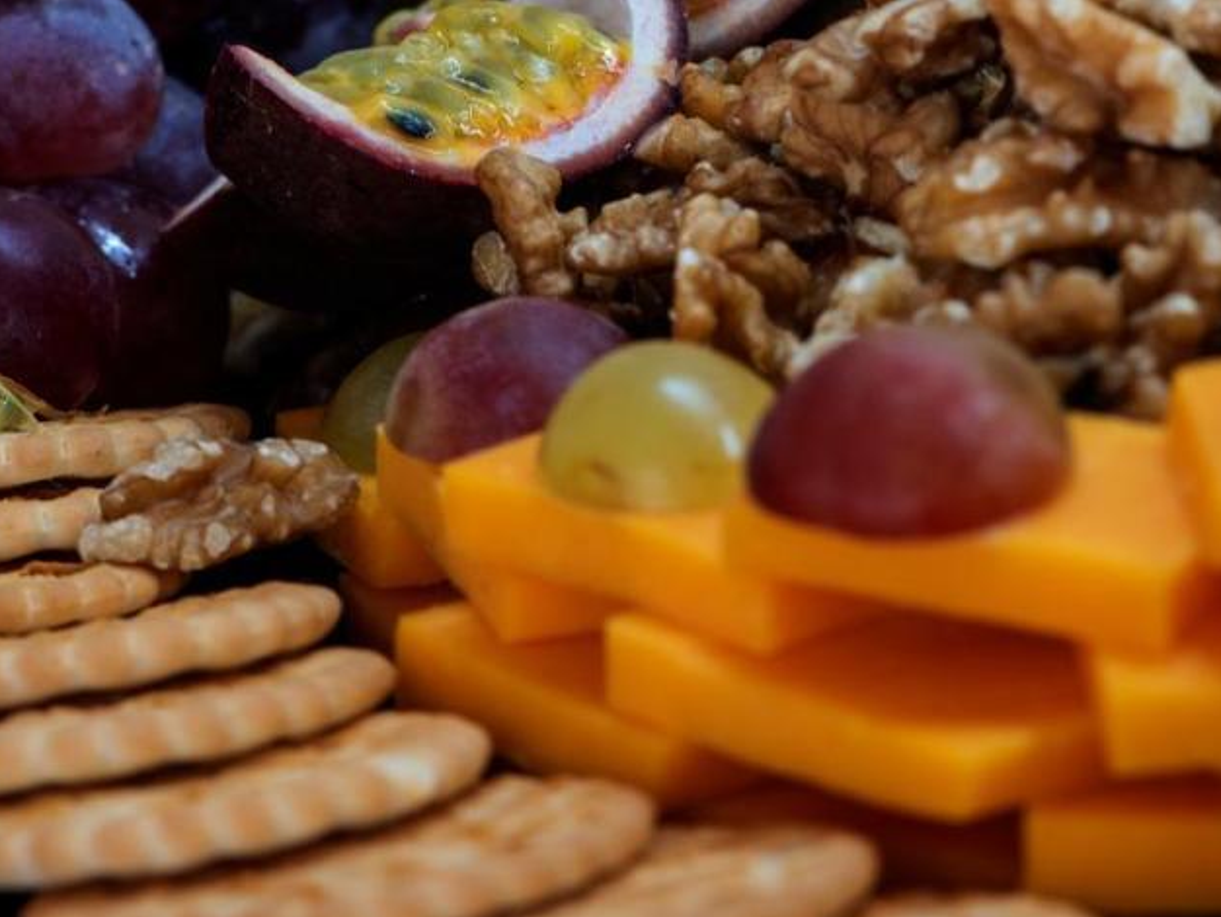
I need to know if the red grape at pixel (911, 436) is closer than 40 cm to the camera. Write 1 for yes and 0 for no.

1

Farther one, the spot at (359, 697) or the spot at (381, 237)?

spot at (381, 237)

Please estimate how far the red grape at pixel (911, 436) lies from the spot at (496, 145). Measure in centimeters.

8.0

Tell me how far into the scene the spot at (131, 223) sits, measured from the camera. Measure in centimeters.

38.0

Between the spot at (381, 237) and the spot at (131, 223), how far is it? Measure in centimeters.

3.4

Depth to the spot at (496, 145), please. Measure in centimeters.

35.8

